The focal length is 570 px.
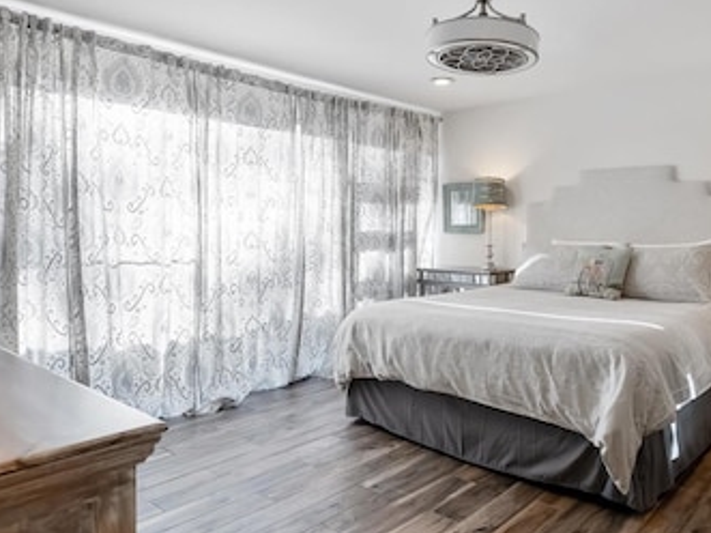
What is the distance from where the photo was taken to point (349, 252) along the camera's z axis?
4777 millimetres

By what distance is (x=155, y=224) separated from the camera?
12.6 ft

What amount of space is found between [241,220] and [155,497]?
188 cm

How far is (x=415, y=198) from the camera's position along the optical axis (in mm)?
5352

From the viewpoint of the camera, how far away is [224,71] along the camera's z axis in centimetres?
404

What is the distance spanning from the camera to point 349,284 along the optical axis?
4.79m

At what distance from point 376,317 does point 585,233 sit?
2.00 metres

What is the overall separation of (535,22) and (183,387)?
3.10 meters

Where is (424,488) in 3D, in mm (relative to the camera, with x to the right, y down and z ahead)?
(345, 1008, 2718)

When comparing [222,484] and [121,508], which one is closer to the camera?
[121,508]

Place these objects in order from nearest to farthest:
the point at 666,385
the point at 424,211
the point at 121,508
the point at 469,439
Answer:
the point at 121,508 < the point at 666,385 < the point at 469,439 < the point at 424,211

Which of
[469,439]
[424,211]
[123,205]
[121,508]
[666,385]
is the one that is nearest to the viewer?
[121,508]

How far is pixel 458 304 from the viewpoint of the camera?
3.50 m

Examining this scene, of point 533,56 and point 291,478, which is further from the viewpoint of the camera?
point 291,478

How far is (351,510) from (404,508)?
0.74 feet

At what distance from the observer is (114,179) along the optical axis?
368 centimetres

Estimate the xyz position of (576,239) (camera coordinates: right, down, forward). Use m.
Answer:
(1.80, -0.21, 4.35)

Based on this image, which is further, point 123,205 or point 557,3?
point 123,205

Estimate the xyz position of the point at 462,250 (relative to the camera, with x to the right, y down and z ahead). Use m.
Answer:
(1.08, -0.17, 5.51)

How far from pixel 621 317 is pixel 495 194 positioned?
2234 mm

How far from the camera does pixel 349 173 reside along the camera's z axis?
4.76 m

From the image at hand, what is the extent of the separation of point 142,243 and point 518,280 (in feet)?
8.35

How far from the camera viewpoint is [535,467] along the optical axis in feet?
8.65
